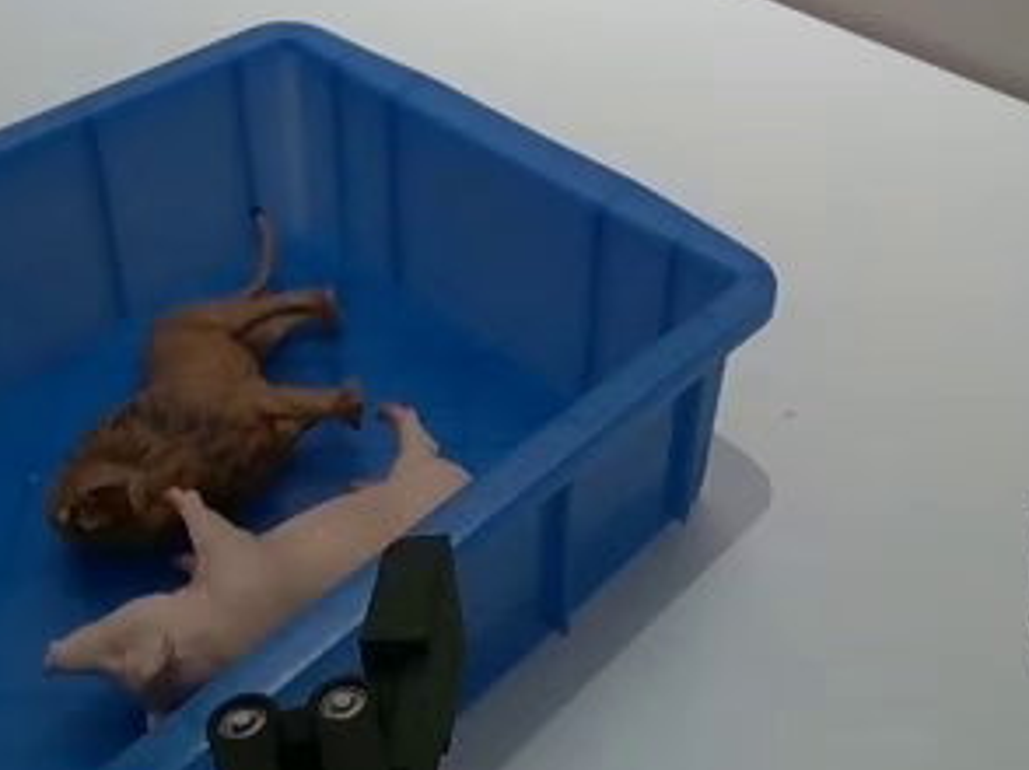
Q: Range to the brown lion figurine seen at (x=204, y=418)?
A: I'd estimate 32.7 cm.
